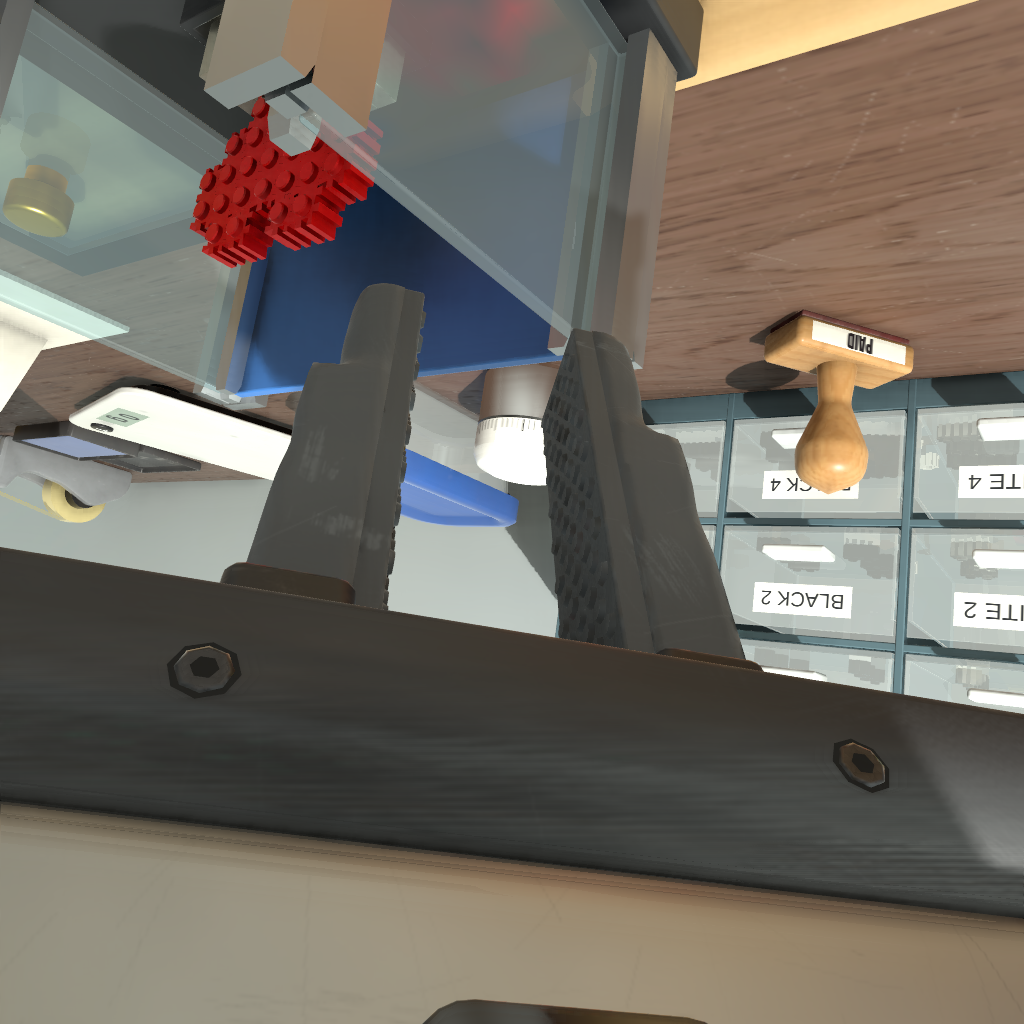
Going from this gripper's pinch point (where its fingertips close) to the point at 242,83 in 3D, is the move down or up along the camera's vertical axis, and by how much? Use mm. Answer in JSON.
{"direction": "up", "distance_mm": 31}

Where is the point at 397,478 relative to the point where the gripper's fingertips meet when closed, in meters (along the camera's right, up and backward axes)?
(-0.009, -0.023, 0.048)

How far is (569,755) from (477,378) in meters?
0.480

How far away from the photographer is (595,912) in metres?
0.052

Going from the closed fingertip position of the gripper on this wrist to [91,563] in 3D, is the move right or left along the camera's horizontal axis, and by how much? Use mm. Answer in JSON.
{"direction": "left", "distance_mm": 27}

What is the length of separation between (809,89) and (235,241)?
17.0cm

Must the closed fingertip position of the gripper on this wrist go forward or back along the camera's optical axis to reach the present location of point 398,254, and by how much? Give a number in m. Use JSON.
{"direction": "forward", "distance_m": 0.087}

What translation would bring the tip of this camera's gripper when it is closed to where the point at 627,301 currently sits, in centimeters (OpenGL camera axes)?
(3.0, 2.0, -3.9)

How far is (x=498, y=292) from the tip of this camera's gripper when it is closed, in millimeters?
68

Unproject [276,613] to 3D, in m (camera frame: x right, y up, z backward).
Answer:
(-0.018, -0.008, -0.064)

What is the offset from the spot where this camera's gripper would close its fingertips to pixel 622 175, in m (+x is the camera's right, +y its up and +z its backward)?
(0.029, 0.049, -0.042)

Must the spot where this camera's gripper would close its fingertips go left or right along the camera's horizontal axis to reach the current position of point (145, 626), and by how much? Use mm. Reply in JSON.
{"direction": "left", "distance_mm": 21}

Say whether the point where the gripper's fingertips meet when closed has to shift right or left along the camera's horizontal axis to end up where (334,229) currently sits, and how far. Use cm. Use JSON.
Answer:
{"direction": "left", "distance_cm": 3.5}

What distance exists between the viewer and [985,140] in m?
0.259

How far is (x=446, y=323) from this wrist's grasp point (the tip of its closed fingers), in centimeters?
7.4

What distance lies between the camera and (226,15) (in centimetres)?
12.0

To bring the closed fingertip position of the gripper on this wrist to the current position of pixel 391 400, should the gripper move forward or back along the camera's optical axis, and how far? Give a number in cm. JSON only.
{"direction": "back", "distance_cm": 3.6}

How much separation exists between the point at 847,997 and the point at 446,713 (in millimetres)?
31

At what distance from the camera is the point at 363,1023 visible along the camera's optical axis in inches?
1.73

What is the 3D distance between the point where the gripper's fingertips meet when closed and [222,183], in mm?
105
